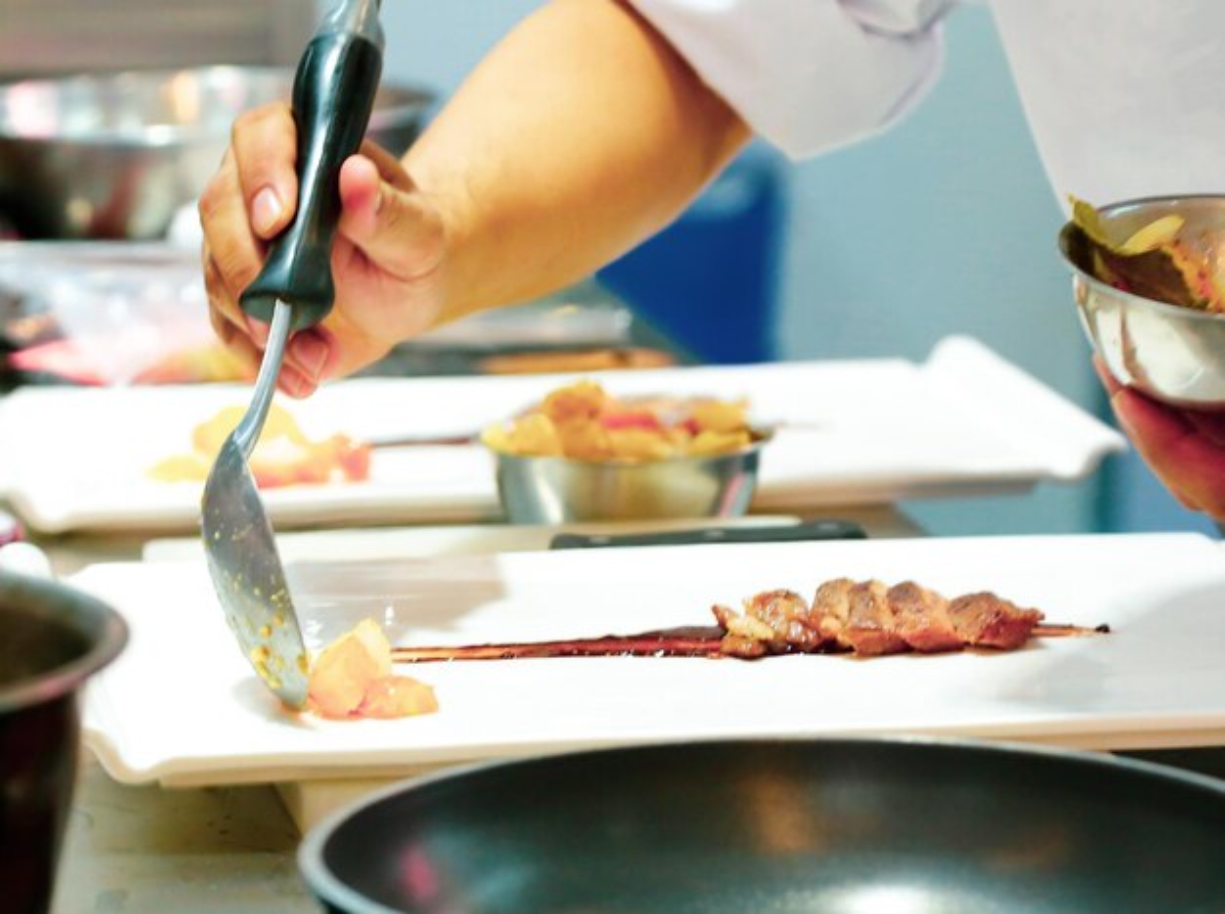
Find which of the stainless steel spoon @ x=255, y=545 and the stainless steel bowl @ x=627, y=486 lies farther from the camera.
stainless steel bowl
